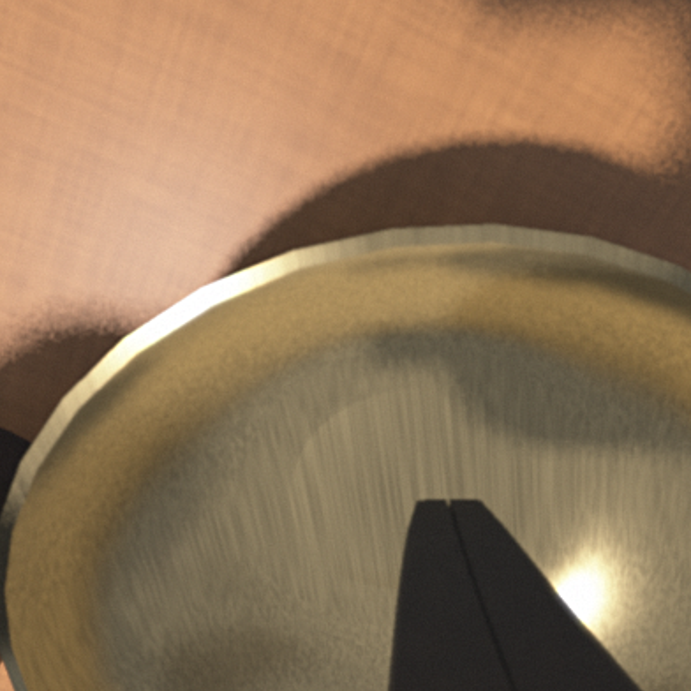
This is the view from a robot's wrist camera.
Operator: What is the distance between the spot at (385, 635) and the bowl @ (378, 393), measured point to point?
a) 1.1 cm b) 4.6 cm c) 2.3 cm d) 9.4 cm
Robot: d
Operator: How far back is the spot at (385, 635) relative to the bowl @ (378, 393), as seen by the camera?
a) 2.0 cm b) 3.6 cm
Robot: b
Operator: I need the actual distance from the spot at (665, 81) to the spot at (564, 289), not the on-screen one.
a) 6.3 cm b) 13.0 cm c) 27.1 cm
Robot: a
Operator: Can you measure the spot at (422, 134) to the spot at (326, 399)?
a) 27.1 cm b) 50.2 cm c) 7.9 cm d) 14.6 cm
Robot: c
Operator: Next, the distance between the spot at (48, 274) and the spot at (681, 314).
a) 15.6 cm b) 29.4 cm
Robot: a
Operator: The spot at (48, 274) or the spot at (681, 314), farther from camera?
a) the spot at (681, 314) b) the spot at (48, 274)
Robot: b
